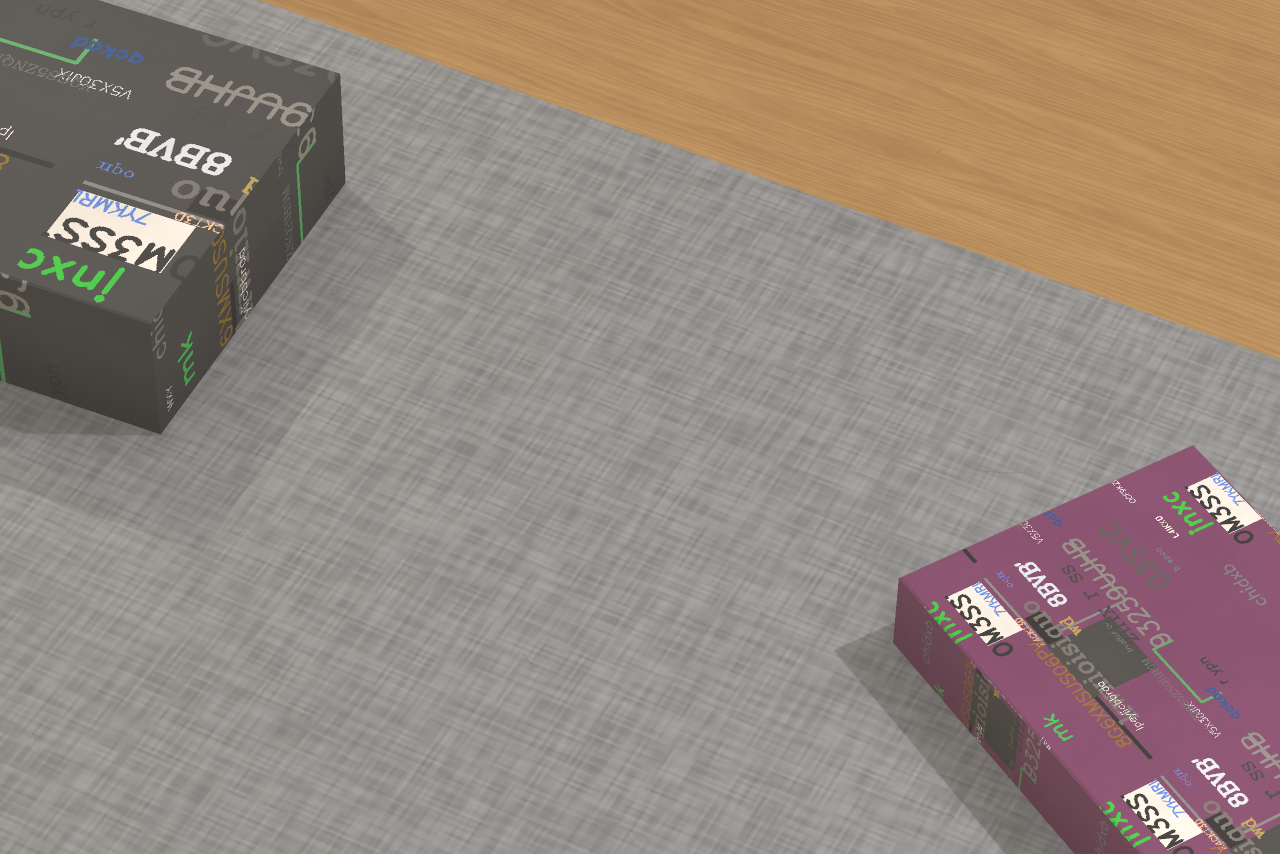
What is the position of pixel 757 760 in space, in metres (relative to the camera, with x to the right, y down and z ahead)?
(0.040, 0.115, 1.398)

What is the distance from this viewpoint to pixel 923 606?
4.602 feet

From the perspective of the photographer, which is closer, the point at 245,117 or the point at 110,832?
the point at 110,832

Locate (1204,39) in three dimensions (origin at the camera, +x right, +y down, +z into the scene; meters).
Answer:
(0.404, -0.277, 2.905)

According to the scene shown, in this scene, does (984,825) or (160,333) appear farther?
(160,333)

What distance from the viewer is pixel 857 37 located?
9.519ft

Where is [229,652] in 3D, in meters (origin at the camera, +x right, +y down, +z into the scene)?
(-0.145, 0.079, 1.429)

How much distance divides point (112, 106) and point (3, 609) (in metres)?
0.21

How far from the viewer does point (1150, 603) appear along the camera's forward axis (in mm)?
1404

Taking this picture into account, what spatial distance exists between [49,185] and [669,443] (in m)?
0.25

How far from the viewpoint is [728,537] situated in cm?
147.1

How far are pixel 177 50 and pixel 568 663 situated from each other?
0.31m

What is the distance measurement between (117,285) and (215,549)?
0.10 meters

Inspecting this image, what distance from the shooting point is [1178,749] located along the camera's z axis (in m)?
1.36

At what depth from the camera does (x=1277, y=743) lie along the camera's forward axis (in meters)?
1.36

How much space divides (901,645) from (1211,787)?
13.5cm

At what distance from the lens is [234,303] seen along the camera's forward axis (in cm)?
153.1

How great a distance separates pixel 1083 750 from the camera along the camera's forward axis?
1357mm

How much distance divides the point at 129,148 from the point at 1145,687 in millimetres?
438

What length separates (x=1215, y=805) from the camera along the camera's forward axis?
1.34 meters
